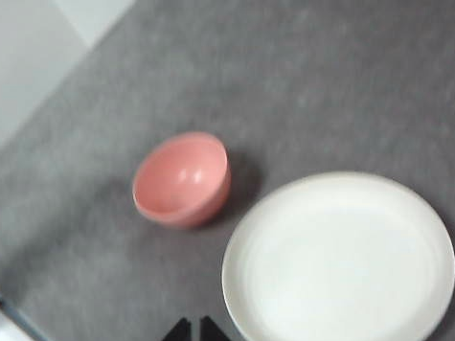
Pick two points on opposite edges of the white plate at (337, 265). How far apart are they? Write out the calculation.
True span: about 20.1 cm
Opposite edges: (222, 273), (454, 273)
Span in pixels = 454 - 222 = 232 px
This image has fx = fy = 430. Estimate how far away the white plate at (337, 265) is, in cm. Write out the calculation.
Depth = focal length * true span / span in pixels = 430 * 20.1 / 232 = 37.3 cm
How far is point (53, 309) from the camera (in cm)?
54.4
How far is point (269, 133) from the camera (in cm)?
54.1
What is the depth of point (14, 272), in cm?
61.3
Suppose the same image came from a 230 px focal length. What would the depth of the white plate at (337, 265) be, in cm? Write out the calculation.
Depth = focal length * true span / span in pixels = 230 * 20.1 / 232 = 19.9 cm
